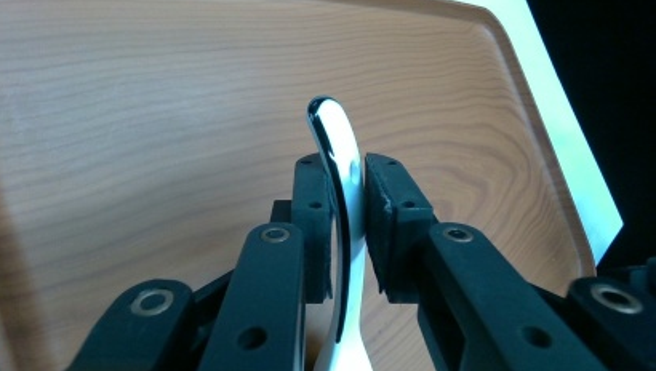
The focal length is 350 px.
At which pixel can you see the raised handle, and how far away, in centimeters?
[341,143], 9.5 centimeters

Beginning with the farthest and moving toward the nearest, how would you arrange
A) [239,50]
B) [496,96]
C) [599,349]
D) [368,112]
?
1. [496,96]
2. [368,112]
3. [239,50]
4. [599,349]

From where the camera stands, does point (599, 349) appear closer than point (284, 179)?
Yes

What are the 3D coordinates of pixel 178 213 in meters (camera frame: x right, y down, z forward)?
(-0.051, 0.010, 0.118)

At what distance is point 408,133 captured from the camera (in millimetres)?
208

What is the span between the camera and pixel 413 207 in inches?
3.16

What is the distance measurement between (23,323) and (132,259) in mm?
28

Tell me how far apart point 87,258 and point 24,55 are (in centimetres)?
6.4

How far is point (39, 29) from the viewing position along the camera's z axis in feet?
0.347

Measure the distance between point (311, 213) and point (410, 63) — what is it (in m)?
0.181

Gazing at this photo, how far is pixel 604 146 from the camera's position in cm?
45.8

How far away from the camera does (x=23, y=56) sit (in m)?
0.102

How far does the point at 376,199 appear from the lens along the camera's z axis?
0.091 m

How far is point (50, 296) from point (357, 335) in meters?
0.089

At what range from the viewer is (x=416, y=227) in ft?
0.263

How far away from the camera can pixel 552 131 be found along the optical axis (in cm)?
37.8

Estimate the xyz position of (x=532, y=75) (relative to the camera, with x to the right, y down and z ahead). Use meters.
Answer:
(0.224, -0.121, 0.382)

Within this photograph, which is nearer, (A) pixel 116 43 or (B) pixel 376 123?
(A) pixel 116 43
